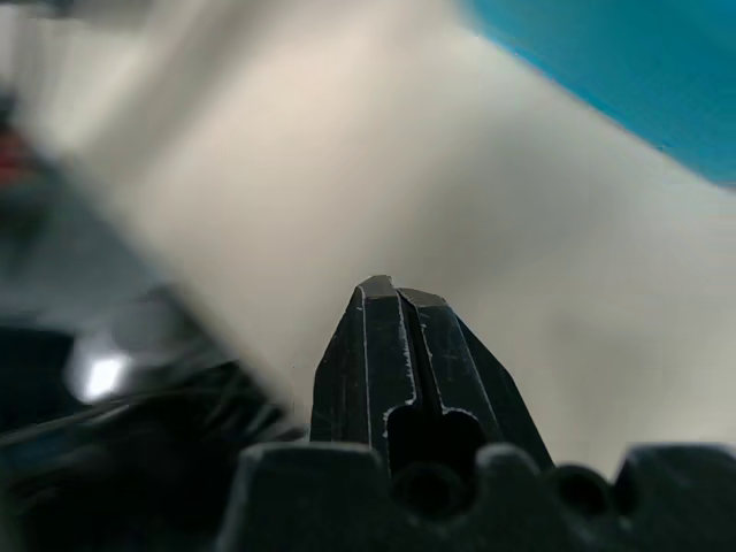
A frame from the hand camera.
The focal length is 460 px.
Prompt: From this vantage point, how far off is the spot at 501,436 in cm? Leave out the unit.
Response: 6.1

Prompt: What's the camera depth reading for the spot at 316,391 in cm? Leave out the unit.
Response: 7.5

Prompt: From this vantage point, how far off is the spot at 296,511 in cm? Leave out the unit.
Response: 5.1

Prompt: the spot at 398,390 further than 10 centimeters from cam
Write 1 for yes and 0 for no.
Response: 0

Prompt: What depth would a depth sensor at the camera report for the spot at 528,454 in cm? Leave out the unit.
Response: 6.1

Prompt: So how far is the spot at 296,511 from the spot at 501,436 in cm? Leave out the unit.
Response: 2.8

